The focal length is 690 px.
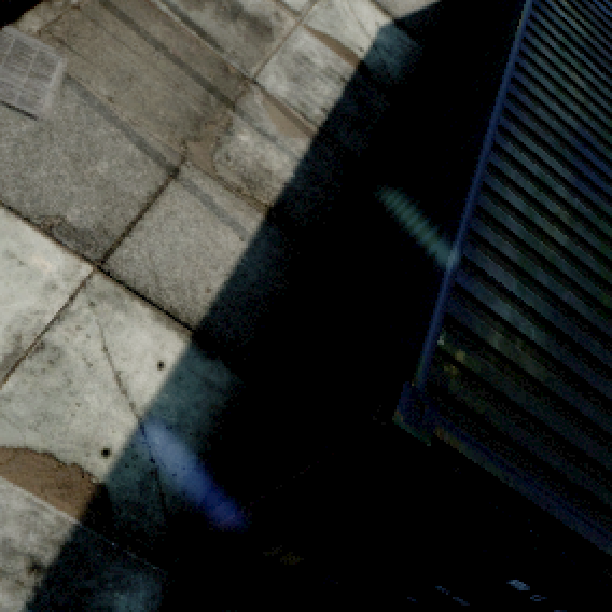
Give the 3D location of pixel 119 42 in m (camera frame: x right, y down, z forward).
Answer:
(-2.19, -3.09, 8.32)

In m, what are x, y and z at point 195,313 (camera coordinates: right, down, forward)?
(-1.10, 0.09, 6.92)

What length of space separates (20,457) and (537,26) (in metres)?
6.64

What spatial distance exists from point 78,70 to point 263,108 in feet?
7.76

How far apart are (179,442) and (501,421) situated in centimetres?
314

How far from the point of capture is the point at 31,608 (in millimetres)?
4906

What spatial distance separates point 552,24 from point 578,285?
3.92 meters

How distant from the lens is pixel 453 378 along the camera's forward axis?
13.3 ft

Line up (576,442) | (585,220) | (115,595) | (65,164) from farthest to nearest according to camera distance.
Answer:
(65,164) → (585,220) → (115,595) → (576,442)

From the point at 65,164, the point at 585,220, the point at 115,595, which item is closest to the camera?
the point at 115,595

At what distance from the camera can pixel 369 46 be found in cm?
1129

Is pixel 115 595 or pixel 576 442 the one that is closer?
pixel 576 442

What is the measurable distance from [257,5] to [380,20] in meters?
2.64

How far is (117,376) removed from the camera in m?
6.16

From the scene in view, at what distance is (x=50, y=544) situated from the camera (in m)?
5.19

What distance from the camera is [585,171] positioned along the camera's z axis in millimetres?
6310

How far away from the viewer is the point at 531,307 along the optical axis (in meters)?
4.80

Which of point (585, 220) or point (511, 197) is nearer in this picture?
point (511, 197)

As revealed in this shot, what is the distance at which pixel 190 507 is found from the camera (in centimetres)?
588

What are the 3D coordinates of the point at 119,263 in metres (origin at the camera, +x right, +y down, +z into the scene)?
(-1.80, -0.39, 6.76)

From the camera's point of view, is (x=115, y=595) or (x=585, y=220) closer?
(x=115, y=595)

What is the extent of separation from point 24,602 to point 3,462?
1054 mm

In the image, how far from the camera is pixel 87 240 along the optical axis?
671cm
